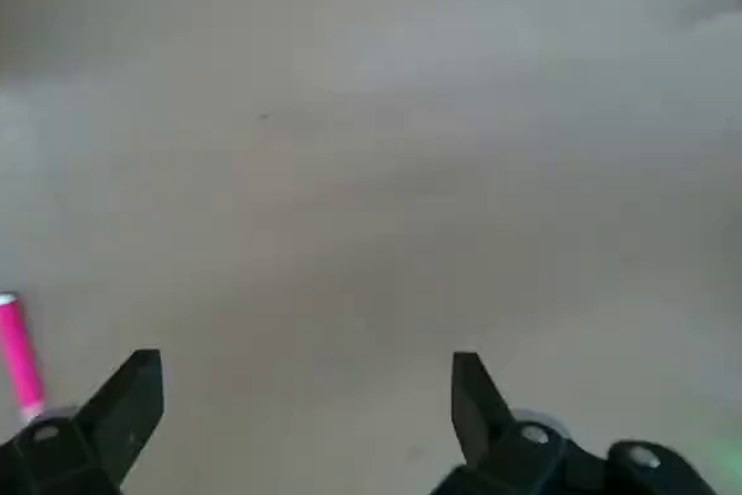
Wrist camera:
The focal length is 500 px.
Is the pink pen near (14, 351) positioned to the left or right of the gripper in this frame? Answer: left
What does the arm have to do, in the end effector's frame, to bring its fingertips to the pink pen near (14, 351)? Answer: 0.263 m left, 0.108 m down and 0.235 m forward
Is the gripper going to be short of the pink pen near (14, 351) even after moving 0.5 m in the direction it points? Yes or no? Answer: no
